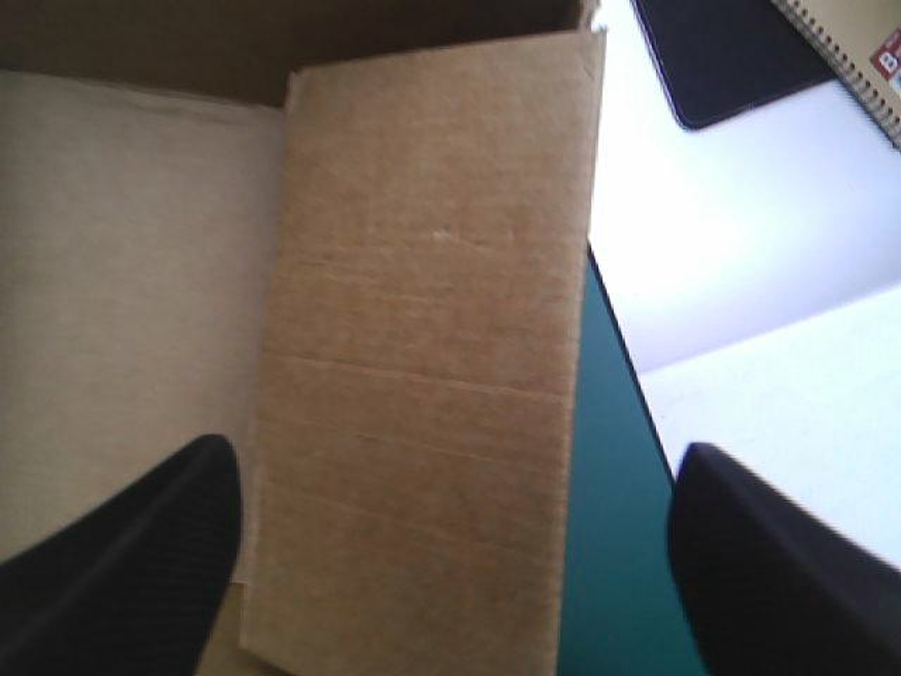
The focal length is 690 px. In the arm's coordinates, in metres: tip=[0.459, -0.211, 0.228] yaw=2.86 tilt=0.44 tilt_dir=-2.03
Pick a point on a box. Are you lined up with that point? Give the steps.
Box: pixel (166, 327)
Spot straight below the gripper: (413, 406)
Error right in the image ≈ -0.096 m
Error up in the image ≈ 0.030 m
Image right, in the arm's axes = (cos(yaw), sin(yaw)) = (cos(2.86), sin(2.86)) = (-0.961, 0.278)
Image up, in the arm's axes = (-sin(yaw), cos(yaw)) = (-0.278, -0.961)
Move = error right × image right + error up × image up = -0.096 × (-0.961, 0.278) + 0.030 × (-0.278, -0.961) = (0.084, -0.056) m
New position = tip + move = (0.459, -0.211) + (0.084, -0.056) = (0.543, -0.267) m
Distance to move = √(0.084² + (-0.056)²) = 0.101 m
Lined up (within 0.02 m)? 0.101 ≥ 0.02, so no
